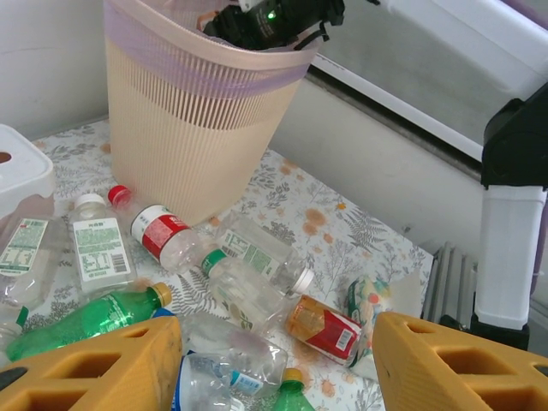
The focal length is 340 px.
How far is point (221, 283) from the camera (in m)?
0.45
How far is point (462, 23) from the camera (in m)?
0.32
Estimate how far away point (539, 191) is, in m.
0.34
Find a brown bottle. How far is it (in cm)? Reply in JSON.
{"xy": [326, 327], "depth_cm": 43.2}
